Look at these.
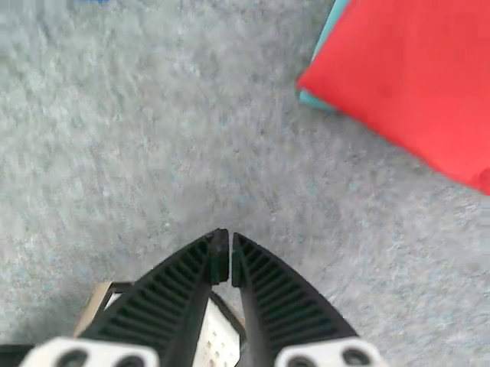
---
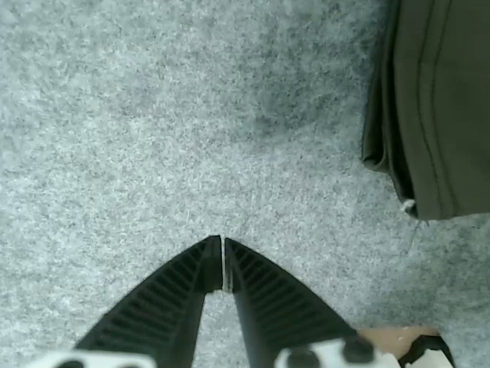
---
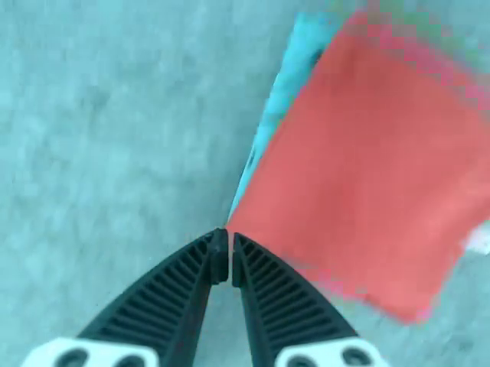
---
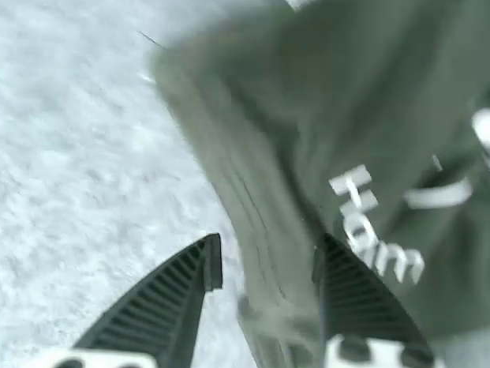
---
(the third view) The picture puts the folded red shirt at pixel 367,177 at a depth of 23.1 centimetres.
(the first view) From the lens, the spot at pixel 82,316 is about 25.1 centimetres away.
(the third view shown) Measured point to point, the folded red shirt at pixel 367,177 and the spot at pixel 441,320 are 15.8 centimetres apart.
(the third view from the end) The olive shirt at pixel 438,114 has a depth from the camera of 16.3 centimetres.
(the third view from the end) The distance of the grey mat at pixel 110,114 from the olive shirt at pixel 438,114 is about 15.1 centimetres.
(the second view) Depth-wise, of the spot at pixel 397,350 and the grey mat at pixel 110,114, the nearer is the grey mat at pixel 110,114.
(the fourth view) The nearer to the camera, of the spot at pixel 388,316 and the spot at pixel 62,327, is the spot at pixel 388,316.
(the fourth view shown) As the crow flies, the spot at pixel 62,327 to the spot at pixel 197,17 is 19.4 centimetres.
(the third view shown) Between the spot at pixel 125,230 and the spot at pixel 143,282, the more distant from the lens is the spot at pixel 125,230.
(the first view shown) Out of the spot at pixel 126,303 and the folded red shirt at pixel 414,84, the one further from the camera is the folded red shirt at pixel 414,84.
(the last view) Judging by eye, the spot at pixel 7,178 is 19.6 centimetres from the camera.
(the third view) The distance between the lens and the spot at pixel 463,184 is 23.5 centimetres.
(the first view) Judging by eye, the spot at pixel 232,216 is 23.0 centimetres from the camera.
